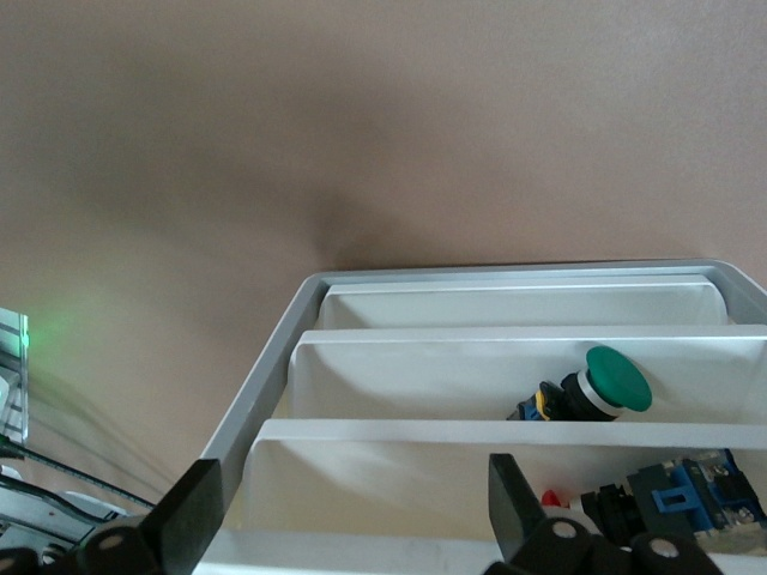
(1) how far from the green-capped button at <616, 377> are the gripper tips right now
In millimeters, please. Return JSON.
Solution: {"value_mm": 143}
